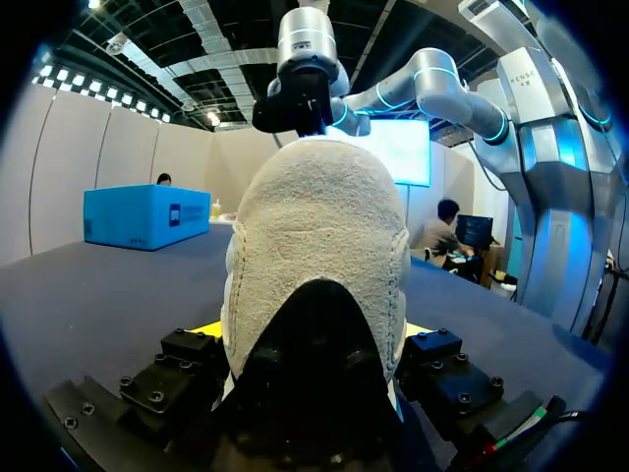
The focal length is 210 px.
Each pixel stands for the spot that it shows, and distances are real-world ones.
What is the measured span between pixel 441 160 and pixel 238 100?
4371 millimetres

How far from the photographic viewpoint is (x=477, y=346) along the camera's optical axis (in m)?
0.125

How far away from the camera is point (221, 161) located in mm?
2405

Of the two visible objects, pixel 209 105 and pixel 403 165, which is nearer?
pixel 403 165

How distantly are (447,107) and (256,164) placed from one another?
2.352 metres

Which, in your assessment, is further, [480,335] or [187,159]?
[187,159]

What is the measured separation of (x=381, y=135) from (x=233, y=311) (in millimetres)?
2053

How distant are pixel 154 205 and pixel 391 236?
45.3cm

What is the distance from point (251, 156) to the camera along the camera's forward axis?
7.714 feet

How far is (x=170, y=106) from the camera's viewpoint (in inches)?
138.74

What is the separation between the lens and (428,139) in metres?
1.511

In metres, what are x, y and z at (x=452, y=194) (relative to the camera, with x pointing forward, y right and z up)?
(2.200, 1.800, 0.602)

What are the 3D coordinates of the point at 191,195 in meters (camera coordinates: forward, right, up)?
(0.520, -0.354, 0.133)

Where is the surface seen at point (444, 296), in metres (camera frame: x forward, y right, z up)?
(0.250, 0.191, -0.081)

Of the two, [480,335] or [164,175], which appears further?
[164,175]

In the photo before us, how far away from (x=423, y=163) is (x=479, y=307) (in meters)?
1.735

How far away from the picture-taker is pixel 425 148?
5.042 feet

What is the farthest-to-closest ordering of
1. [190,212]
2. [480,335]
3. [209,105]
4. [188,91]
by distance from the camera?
[209,105]
[188,91]
[190,212]
[480,335]

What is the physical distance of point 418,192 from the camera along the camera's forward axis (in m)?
1.955

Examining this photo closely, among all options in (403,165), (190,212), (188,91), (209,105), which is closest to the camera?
(190,212)

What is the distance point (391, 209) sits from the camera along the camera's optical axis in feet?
0.203

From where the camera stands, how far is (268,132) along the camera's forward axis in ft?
0.900

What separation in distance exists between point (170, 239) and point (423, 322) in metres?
0.525
